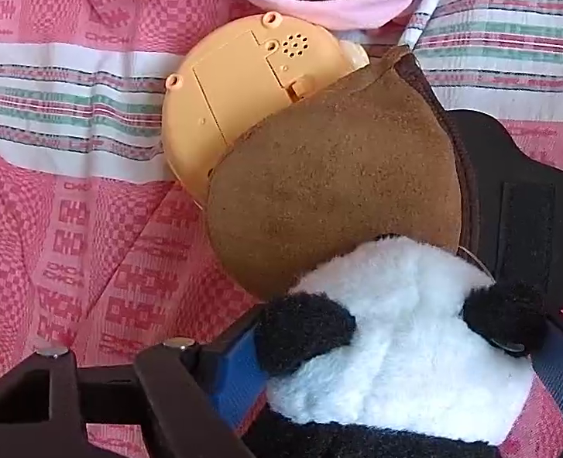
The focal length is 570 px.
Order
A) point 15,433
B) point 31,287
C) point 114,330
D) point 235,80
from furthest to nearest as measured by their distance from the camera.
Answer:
1. point 31,287
2. point 114,330
3. point 235,80
4. point 15,433

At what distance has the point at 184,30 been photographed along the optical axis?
33.3 cm

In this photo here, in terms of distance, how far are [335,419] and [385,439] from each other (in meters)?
0.012

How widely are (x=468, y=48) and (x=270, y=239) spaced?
127 millimetres

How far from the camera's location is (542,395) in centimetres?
18.3

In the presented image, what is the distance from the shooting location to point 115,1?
0.322 metres

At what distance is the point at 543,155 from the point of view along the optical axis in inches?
8.45

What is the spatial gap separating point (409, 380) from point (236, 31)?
198 millimetres

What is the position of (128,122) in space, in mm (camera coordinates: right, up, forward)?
(-93, 60, 334)

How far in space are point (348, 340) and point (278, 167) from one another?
9.8cm

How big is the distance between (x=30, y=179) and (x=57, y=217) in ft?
0.105

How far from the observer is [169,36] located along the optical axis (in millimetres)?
331

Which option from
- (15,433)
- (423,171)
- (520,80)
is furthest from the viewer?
(520,80)

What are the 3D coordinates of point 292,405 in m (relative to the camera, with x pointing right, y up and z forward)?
(0.001, -0.039, 0.124)

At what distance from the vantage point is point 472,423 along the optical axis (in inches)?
4.64

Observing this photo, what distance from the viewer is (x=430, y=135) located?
0.199 m

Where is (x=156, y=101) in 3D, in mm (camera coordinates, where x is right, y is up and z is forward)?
(-75, 72, 328)

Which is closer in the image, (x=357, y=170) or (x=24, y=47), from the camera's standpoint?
(x=357, y=170)

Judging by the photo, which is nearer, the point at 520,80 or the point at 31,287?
the point at 520,80

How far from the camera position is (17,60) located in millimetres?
352

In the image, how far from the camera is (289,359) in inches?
4.88

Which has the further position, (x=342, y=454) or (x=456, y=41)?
(x=456, y=41)

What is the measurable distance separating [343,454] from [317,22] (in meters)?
0.204
